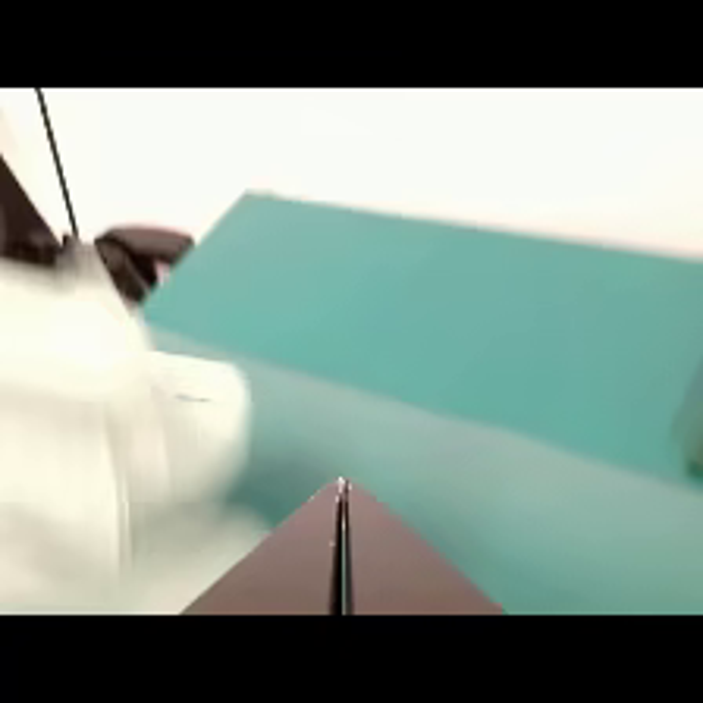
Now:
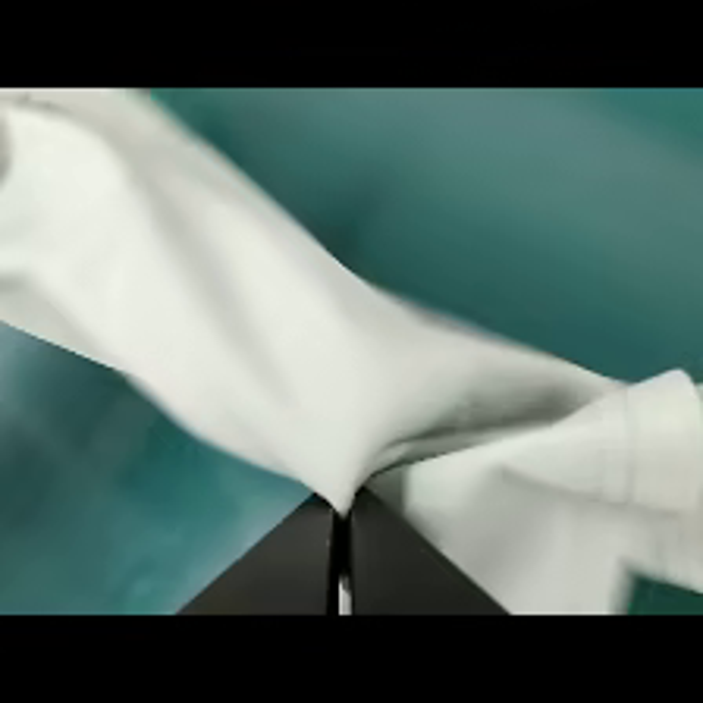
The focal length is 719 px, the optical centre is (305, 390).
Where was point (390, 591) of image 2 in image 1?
on the gripper
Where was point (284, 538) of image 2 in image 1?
on the gripper
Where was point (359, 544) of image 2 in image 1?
on the gripper
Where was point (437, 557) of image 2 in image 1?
on the gripper
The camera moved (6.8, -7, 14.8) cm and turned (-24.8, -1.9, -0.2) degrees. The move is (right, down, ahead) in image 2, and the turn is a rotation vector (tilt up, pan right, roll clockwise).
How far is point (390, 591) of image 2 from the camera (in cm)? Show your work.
In image 1: it moves with the camera, so can't triangulate
Depth ≈ 11.4 cm
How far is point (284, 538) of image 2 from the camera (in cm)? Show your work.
In image 1: it moves with the camera, so can't triangulate
Depth ≈ 13.3 cm
